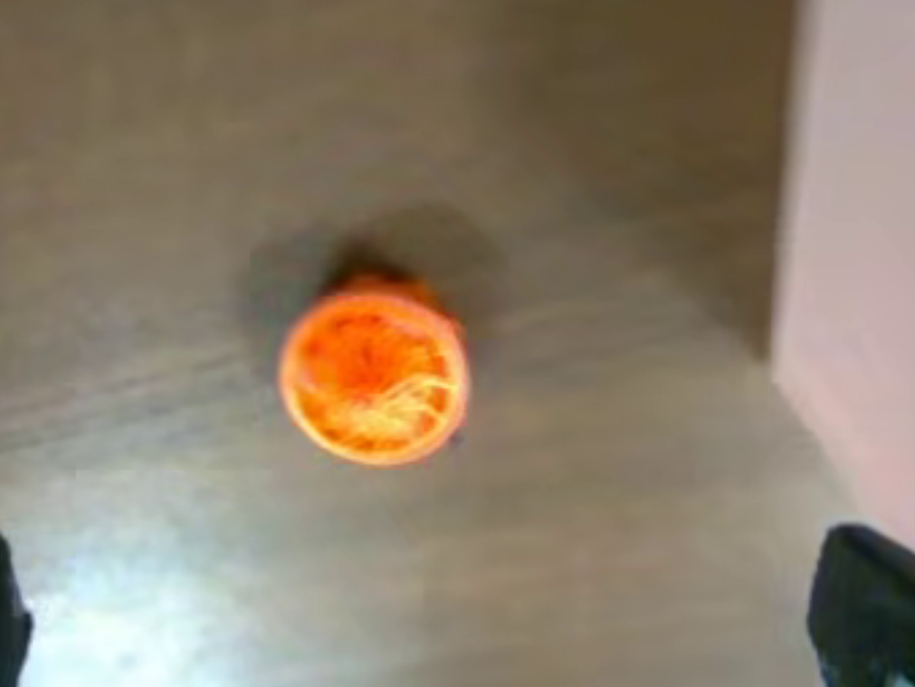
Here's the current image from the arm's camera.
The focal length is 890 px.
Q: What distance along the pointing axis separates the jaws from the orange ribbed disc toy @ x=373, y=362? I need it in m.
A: approximately 0.133 metres
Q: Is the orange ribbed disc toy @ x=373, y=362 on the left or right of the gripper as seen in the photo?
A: left
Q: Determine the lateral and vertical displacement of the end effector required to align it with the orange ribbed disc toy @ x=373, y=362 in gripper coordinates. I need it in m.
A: 0.014 metres left, 0.057 metres down
